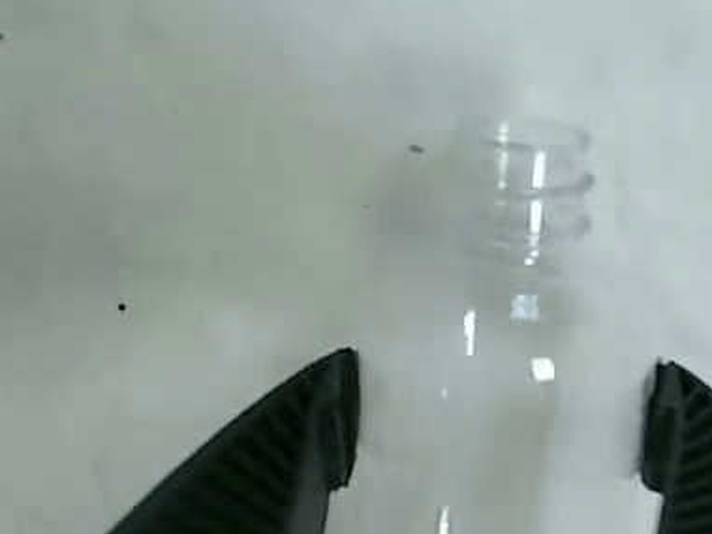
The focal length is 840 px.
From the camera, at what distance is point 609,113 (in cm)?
14.2

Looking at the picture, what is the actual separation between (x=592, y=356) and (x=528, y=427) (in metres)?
0.02

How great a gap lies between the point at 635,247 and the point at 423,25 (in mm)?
54

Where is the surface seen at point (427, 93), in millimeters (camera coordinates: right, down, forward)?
(12, -29, 143)

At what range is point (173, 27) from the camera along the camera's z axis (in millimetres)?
143

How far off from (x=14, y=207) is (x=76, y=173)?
0.042 feet

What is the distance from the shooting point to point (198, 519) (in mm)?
100

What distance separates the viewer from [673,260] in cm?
14.9

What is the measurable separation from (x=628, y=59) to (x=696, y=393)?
0.06m

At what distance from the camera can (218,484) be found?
0.350ft

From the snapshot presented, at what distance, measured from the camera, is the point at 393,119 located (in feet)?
0.48

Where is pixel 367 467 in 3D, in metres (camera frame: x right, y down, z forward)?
(0.002, 0.038, 0.160)

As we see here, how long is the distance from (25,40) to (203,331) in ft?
0.18

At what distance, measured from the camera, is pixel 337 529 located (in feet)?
0.54

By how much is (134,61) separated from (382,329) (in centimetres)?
6.2

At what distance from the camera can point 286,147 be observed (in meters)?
0.15

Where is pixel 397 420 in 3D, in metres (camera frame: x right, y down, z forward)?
(0.008, 0.029, 0.158)

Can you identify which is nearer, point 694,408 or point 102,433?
point 694,408

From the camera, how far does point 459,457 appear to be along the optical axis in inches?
6.23
